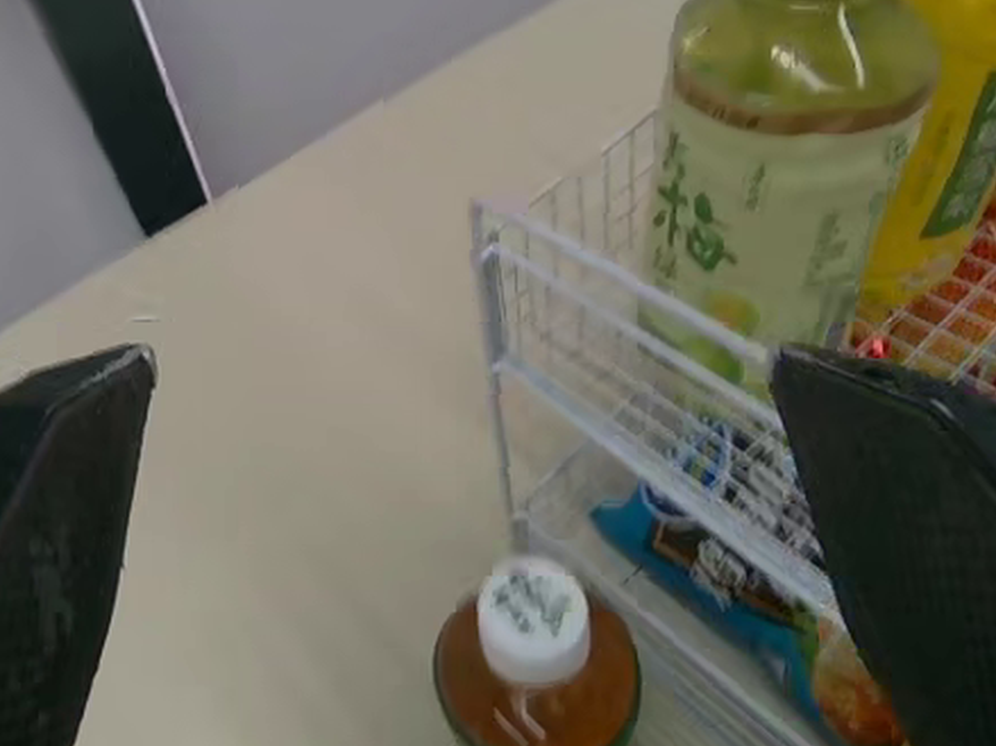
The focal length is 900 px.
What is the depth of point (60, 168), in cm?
69.9
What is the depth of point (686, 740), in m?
0.339
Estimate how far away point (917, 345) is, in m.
0.336
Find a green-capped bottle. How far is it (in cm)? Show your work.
Position in the image: (799, 82)
Edges: (671, 41), (918, 126)
Apparent size = √((918 - 671)² + (126 - 41)²) = 261 px
True size ≈ 5.8 cm
Distance from the camera = focal length × true size / apparent size = 900 × 5.8 / 261 = 20.0 cm
